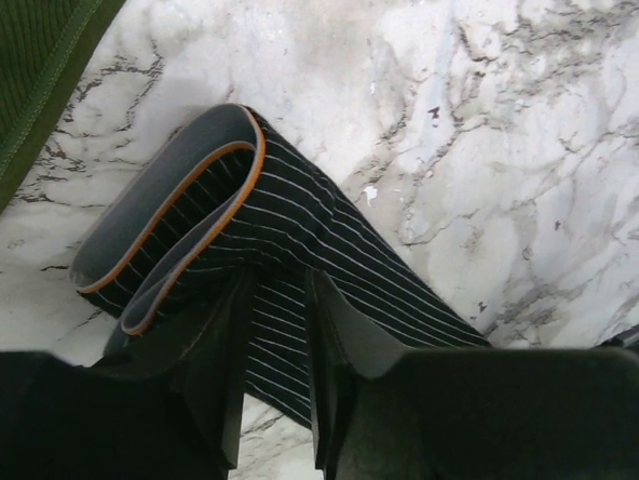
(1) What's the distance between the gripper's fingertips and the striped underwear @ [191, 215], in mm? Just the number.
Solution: 40
